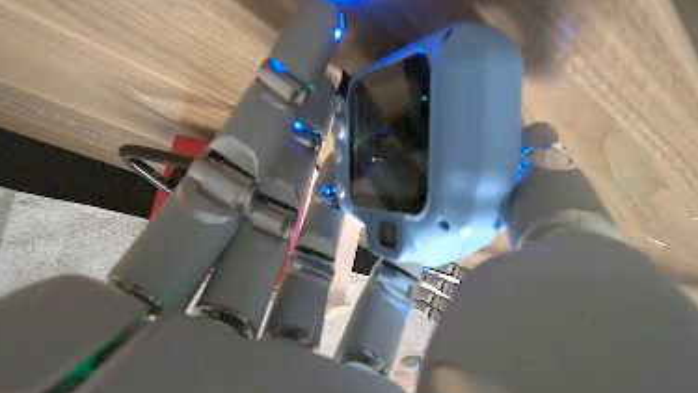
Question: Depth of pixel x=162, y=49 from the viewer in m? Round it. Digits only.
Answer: 0.21

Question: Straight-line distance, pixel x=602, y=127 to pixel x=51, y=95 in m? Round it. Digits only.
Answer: 0.38

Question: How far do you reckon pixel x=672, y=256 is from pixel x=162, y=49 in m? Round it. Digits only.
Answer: 0.37

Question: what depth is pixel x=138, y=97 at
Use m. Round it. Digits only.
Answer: 0.29

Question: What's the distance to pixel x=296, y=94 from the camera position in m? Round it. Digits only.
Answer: 0.11

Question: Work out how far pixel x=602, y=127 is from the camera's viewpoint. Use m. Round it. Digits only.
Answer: 0.16

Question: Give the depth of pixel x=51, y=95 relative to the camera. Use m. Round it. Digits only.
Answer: 0.34

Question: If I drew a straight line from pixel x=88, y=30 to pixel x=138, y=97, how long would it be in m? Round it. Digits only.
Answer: 0.08

